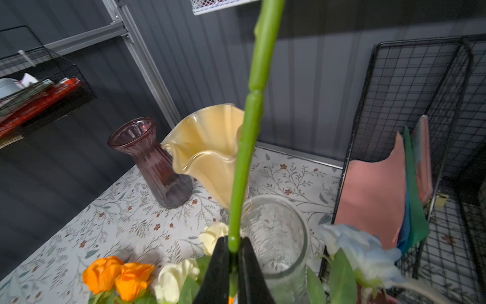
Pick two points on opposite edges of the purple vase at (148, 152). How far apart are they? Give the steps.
Physical size ≈ 22.2 cm
Opposite edges: (124, 124), (188, 198)
Size in the image = sqrt((188 - 124)^2 + (198 - 124)^2) = 98 px
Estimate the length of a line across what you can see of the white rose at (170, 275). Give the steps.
Physical size ≈ 4.5 cm
Opposite edges: (162, 268), (182, 285)
Size in the image = sqrt((182 - 162)^2 + (285 - 268)^2) = 26 px
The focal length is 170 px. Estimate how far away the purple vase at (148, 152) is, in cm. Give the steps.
Depth = focal length * physical size / size in the image = 170 * 22.2 / 98 = 38.5 cm
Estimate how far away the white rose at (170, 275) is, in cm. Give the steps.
Depth = focal length * physical size / size in the image = 170 * 4.5 / 26 = 29.4 cm
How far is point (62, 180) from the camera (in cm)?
53.0
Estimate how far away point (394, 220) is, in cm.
24.6
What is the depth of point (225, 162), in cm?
21.3
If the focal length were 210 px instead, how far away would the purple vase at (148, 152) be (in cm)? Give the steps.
Depth = focal length * physical size / size in the image = 210 * 22.2 / 98 = 47.6 cm
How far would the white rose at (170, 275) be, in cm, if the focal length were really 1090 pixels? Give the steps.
Depth = focal length * physical size / size in the image = 1090 * 4.5 / 26 = 188.7 cm
